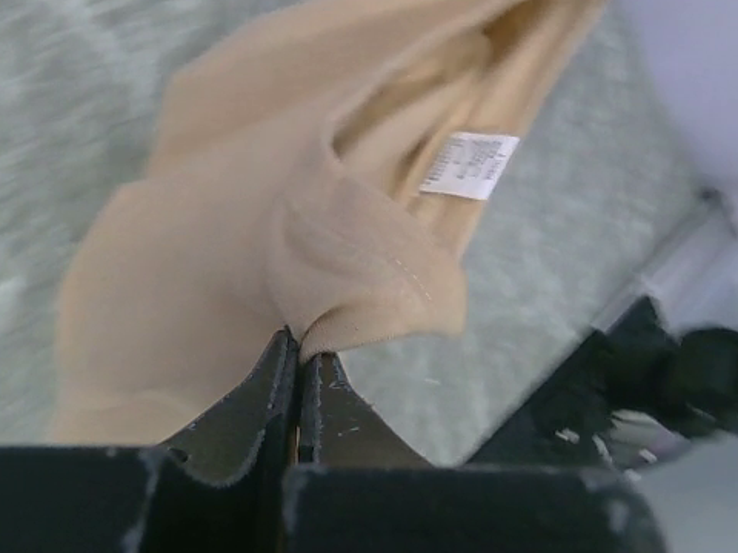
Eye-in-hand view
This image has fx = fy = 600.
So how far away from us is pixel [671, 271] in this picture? 0.672 m.
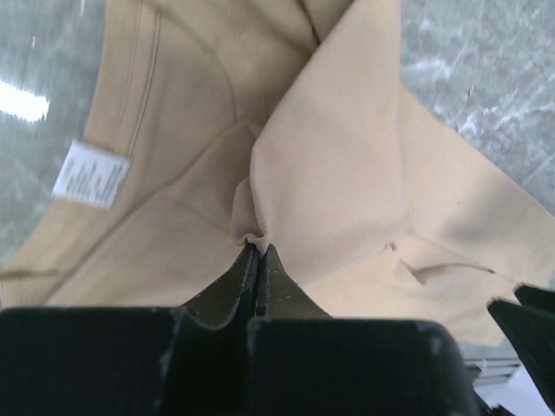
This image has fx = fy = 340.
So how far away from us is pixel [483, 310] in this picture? 0.503 m.
